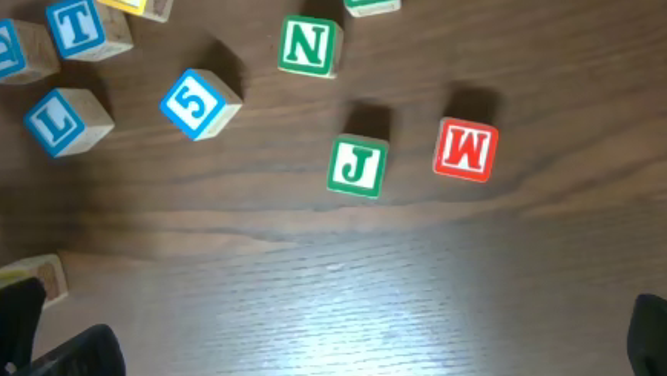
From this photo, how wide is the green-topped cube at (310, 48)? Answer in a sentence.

The green-topped cube at (310, 48) measures 3.3 centimeters across.

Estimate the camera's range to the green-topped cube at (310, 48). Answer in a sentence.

The distance between the lens and the green-topped cube at (310, 48) is 27.0 centimeters.

